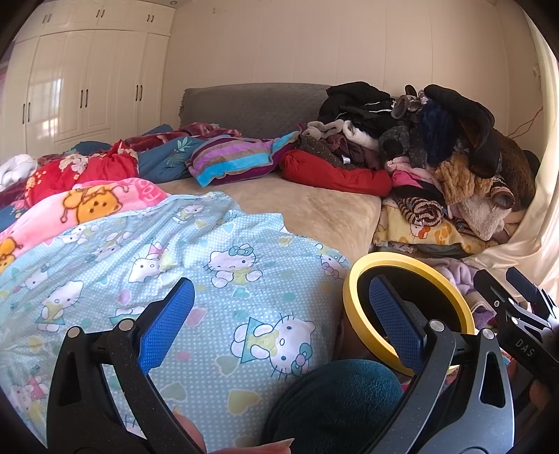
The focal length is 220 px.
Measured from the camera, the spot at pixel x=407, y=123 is 84.6 cm away.
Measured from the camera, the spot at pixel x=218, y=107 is 176.3 cm away.
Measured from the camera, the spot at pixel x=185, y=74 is 204.8 cm away.
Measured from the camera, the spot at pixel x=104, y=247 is 36.6 cm away.
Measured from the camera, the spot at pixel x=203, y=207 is 58.4 cm away.
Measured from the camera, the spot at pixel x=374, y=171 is 90.0 cm away.
